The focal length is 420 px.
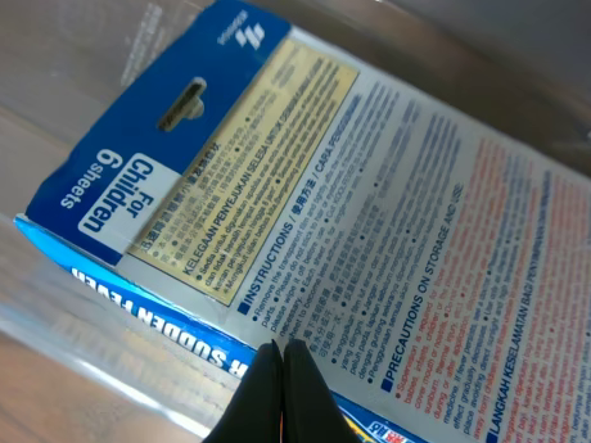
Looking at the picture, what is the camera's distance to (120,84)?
17.5 cm

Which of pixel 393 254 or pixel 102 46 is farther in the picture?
pixel 102 46

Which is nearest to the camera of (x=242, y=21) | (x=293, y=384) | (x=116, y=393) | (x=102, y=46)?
(x=293, y=384)

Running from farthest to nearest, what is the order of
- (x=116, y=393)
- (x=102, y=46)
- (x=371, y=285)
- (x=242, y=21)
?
(x=116, y=393) > (x=102, y=46) > (x=242, y=21) > (x=371, y=285)

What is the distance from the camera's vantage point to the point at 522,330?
0.384ft

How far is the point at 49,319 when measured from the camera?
0.21 metres

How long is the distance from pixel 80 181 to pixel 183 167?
2.6 centimetres

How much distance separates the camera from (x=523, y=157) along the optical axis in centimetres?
14.0

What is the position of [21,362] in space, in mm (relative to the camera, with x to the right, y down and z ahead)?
(-146, 75, 216)

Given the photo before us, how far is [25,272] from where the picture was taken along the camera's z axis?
0.20 metres

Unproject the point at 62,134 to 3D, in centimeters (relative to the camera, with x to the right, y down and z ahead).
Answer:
(-10.5, -3.9, 18.3)

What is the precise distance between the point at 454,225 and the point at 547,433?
0.06 m

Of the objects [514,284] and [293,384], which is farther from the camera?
[514,284]

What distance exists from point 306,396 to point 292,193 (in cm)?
6.2

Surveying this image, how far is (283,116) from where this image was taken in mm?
126

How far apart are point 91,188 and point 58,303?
0.425 ft

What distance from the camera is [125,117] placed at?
0.12 m

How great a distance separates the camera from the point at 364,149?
127 mm

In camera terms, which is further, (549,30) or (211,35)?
(549,30)

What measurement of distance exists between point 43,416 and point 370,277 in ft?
0.70

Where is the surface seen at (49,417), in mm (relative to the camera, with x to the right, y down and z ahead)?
(-135, 108, 222)

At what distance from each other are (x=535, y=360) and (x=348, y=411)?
0.06m

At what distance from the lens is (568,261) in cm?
12.9
